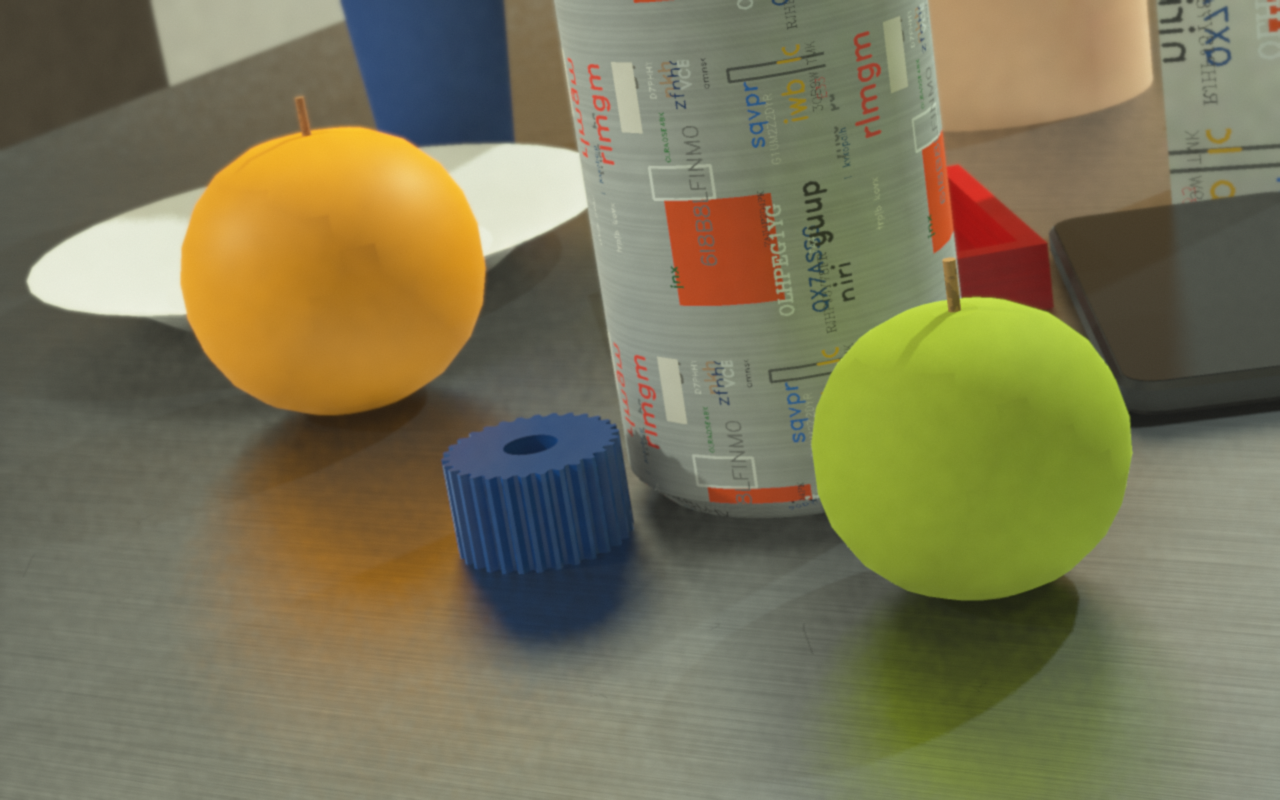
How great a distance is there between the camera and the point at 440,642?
470 mm

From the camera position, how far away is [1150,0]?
99.1cm

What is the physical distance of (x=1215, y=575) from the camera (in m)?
0.445

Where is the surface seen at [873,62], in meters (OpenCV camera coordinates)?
(0.048, -0.069, 0.475)

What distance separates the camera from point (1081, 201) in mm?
709

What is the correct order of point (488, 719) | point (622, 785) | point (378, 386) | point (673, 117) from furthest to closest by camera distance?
point (378, 386), point (673, 117), point (488, 719), point (622, 785)

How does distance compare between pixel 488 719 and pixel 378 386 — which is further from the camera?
pixel 378 386

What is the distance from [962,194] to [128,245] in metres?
0.290

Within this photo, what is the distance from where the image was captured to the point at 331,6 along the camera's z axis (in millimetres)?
2076

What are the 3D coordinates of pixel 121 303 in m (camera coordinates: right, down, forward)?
(-0.162, -0.030, 0.724)

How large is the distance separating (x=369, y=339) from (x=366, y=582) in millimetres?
96

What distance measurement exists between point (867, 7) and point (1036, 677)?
0.143 metres

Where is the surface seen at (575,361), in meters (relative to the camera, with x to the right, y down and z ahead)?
(-0.018, -0.011, 0.634)

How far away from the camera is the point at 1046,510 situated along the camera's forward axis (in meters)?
0.423

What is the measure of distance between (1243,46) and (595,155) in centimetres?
24.5

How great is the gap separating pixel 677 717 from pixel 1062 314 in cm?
22.8

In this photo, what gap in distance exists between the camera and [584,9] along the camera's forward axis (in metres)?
0.480

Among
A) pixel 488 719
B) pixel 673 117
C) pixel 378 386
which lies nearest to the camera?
pixel 488 719

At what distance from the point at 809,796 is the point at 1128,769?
5.3 cm

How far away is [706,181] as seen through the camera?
18.75 inches

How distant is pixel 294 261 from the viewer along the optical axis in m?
0.577

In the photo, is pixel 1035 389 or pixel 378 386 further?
pixel 378 386

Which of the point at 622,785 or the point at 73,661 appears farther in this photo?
the point at 73,661
